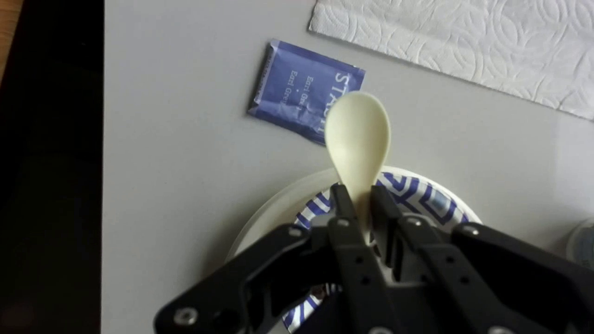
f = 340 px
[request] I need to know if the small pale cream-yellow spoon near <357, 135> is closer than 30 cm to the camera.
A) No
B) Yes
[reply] B) Yes
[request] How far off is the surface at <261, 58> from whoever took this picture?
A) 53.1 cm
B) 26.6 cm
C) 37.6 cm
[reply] B) 26.6 cm
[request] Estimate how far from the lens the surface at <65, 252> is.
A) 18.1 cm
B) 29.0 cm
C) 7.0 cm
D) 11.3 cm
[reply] B) 29.0 cm
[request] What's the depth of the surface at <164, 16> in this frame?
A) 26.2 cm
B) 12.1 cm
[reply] A) 26.2 cm
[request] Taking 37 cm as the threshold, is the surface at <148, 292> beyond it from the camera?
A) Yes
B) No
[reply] B) No
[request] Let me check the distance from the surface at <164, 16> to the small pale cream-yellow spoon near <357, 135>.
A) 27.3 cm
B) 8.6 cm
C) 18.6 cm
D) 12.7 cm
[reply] C) 18.6 cm
